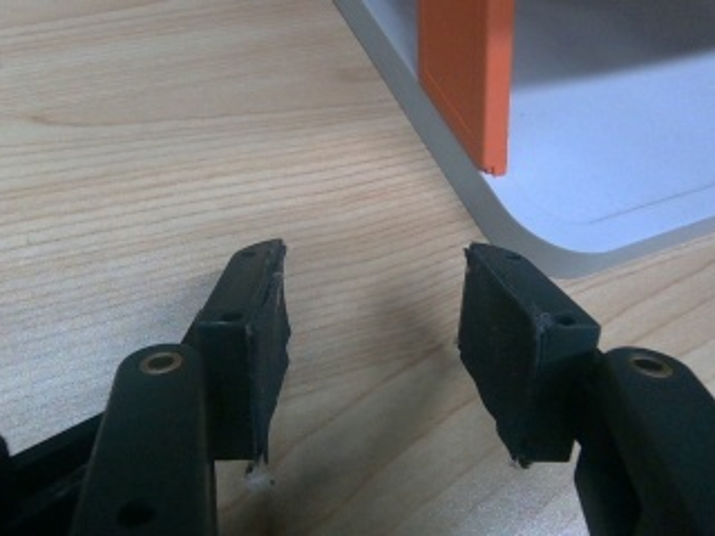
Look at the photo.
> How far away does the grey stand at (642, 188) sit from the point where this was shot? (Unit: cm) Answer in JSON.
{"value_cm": 14.5}
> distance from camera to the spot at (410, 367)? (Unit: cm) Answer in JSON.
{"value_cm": 11.0}
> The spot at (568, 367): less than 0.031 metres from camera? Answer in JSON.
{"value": false}
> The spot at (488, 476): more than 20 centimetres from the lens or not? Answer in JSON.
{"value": false}
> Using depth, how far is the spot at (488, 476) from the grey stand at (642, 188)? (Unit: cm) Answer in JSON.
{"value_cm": 9.7}
